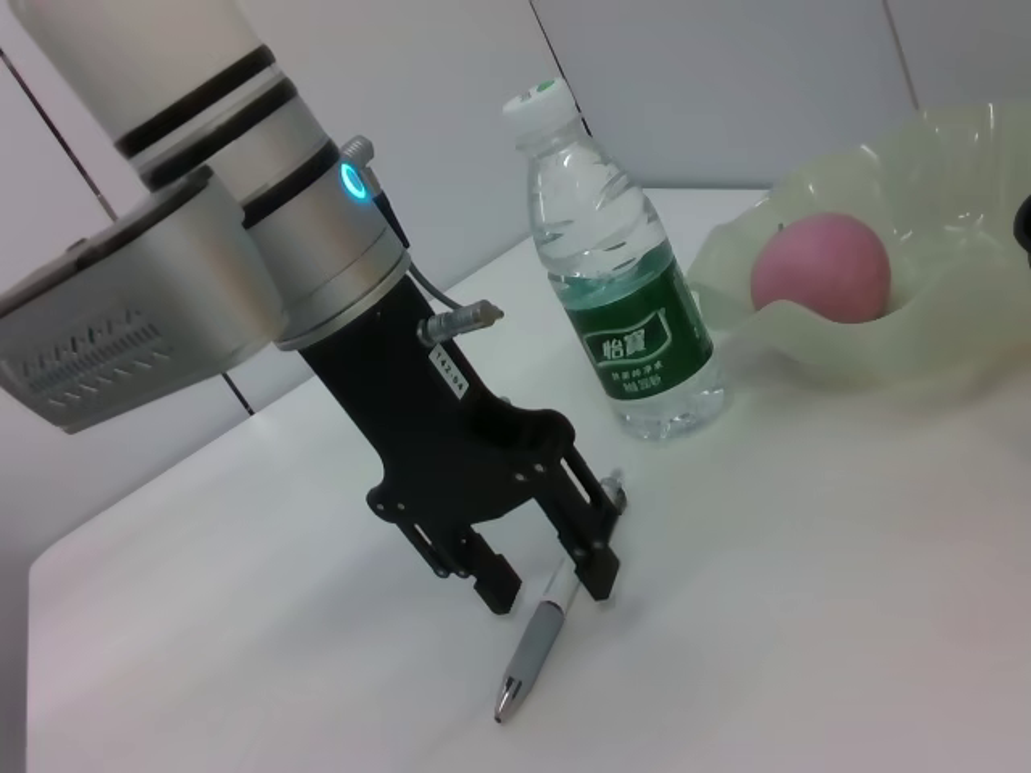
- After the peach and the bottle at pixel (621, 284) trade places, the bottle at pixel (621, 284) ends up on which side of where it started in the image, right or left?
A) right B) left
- A)
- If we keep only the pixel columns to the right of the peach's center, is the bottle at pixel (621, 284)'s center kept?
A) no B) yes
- A)
